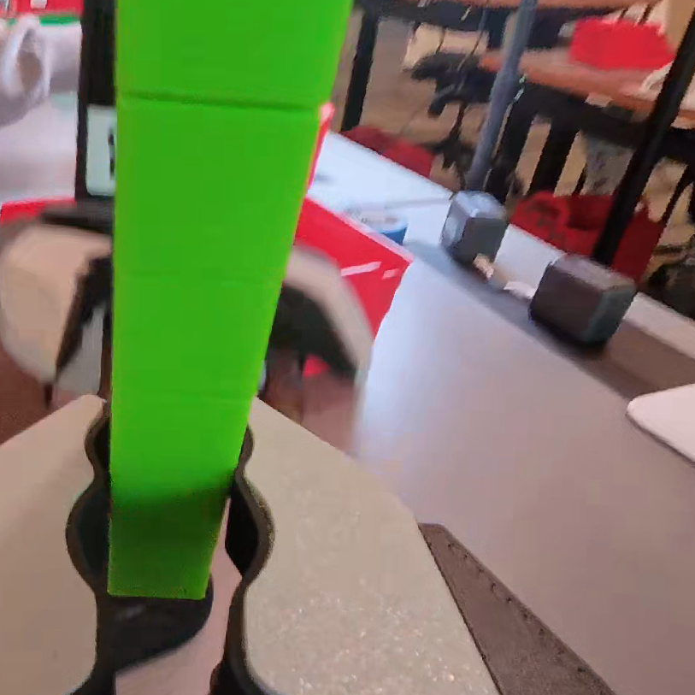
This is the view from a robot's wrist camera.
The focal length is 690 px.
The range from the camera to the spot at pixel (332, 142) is 128 cm.
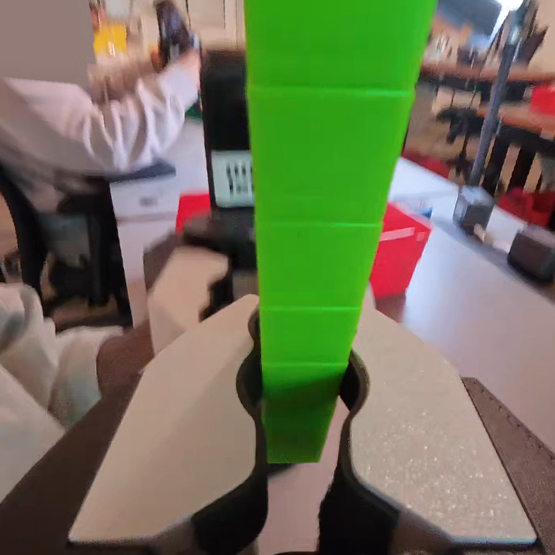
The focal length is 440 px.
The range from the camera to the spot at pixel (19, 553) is 6 cm.
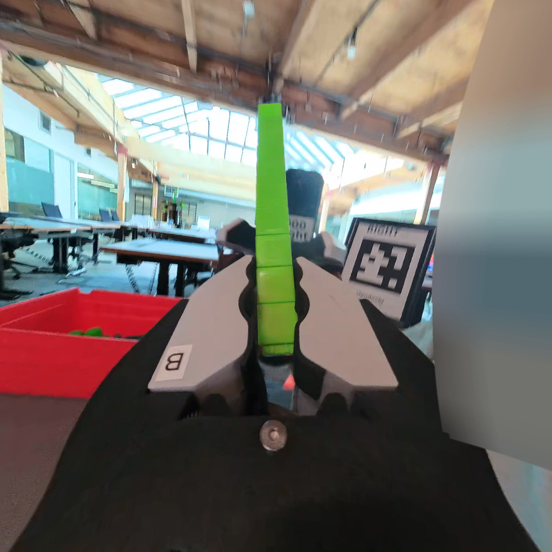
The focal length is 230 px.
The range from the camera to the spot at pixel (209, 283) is 10 cm.
